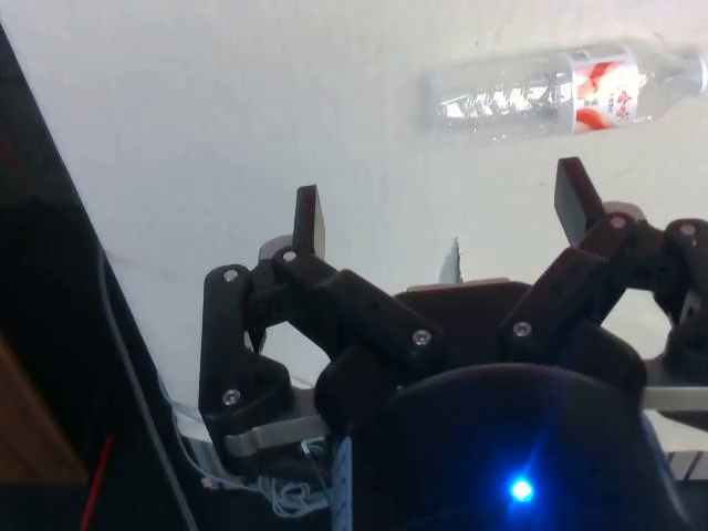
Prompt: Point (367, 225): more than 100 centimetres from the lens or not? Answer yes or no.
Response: No.

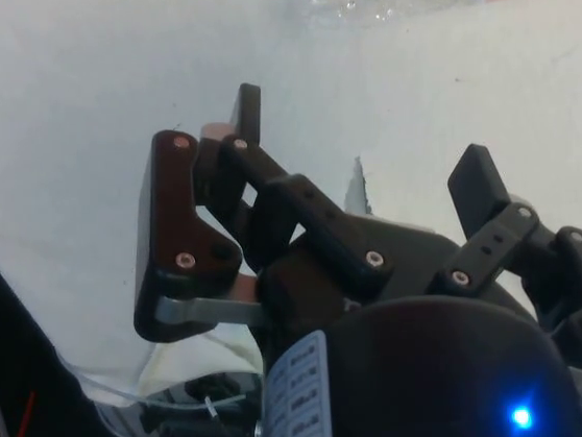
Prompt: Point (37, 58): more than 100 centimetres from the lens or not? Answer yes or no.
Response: No.

